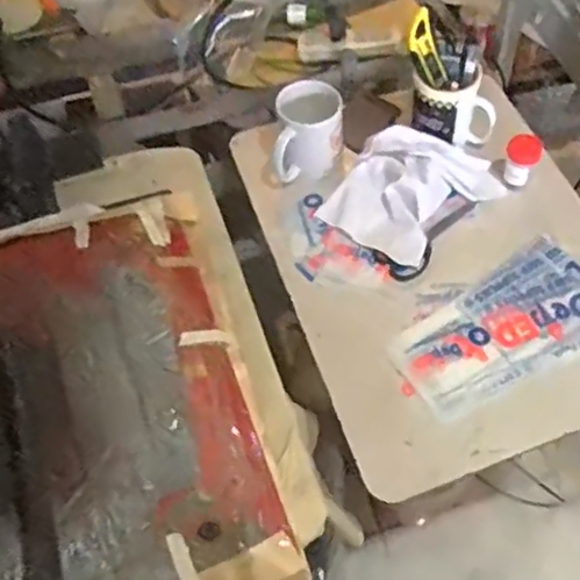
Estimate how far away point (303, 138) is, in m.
0.828
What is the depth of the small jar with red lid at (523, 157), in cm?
87.8
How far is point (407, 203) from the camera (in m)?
0.851
